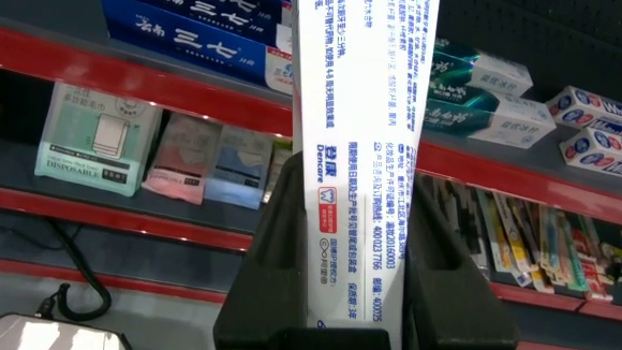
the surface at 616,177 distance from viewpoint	49.3 cm
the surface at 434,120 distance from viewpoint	41.3 cm
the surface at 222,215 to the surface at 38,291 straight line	64.3 cm
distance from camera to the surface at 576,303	89.2 cm
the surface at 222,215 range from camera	73.3 cm
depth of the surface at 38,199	66.8 cm
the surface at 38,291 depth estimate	95.8 cm
